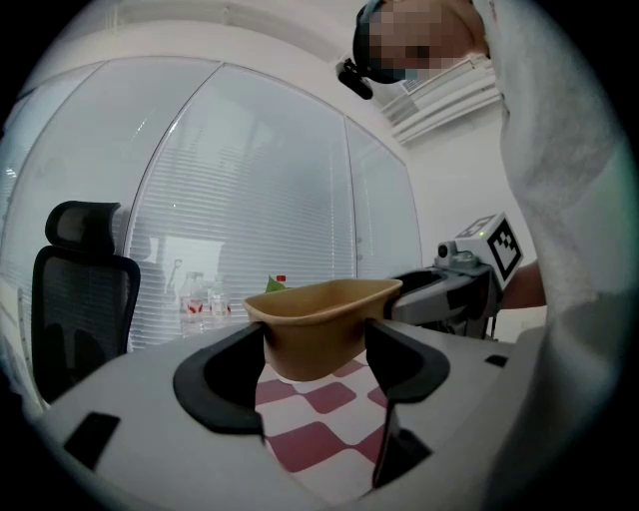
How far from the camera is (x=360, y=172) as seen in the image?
1.05 meters

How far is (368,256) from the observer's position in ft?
3.18

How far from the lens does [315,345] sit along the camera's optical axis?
81mm

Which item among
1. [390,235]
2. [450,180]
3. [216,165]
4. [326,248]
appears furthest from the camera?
[450,180]

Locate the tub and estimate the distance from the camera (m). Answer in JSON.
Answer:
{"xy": [319, 319], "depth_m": 0.082}

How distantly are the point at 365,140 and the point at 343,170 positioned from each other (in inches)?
24.28

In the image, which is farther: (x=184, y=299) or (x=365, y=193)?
(x=365, y=193)

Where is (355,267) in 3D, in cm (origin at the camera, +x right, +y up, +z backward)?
(22.6, -9.0, -89.2)

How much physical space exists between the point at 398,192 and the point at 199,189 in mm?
1627

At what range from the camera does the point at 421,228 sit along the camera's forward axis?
5.167 ft

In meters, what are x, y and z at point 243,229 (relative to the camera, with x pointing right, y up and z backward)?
(-0.303, 0.097, -0.568)

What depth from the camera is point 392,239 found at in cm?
117.9

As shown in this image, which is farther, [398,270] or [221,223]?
[398,270]

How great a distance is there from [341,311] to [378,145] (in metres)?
1.81

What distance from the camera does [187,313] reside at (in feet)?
1.07

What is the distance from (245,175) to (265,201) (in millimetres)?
150

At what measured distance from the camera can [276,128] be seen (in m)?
0.69

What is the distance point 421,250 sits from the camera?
155.4 cm
